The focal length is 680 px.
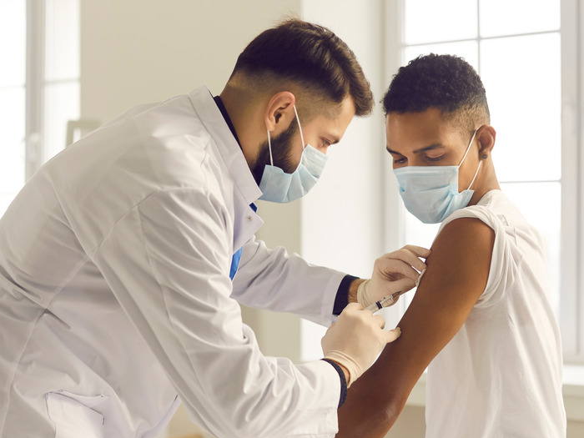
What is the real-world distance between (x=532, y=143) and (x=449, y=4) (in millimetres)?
623

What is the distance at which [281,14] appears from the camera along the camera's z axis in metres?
2.27

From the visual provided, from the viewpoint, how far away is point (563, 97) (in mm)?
2388

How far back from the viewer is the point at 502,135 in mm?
2481

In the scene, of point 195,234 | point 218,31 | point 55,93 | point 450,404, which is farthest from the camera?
point 55,93

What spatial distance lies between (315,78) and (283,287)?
1.94ft

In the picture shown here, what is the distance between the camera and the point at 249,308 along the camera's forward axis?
234 cm

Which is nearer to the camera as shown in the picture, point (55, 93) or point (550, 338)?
point (550, 338)

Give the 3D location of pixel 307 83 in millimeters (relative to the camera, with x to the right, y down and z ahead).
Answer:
(28, -245, 1220)

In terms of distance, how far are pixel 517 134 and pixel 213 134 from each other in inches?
63.5

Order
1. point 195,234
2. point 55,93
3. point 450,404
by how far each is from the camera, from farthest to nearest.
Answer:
point 55,93, point 450,404, point 195,234

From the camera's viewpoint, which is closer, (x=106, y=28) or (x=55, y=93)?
(x=106, y=28)

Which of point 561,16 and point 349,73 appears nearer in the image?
point 349,73

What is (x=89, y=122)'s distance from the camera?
107 inches

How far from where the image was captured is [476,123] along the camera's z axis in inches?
52.9

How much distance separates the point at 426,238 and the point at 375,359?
146 centimetres

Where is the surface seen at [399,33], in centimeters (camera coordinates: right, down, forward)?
(41, -72, 261)

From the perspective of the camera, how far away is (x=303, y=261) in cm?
166

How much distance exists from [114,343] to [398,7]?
193 cm

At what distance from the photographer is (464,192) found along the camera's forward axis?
1348 millimetres

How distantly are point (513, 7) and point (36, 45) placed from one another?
2.64 metres

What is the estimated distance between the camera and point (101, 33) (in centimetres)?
270

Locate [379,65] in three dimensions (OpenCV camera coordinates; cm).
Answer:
(34, -59, 261)
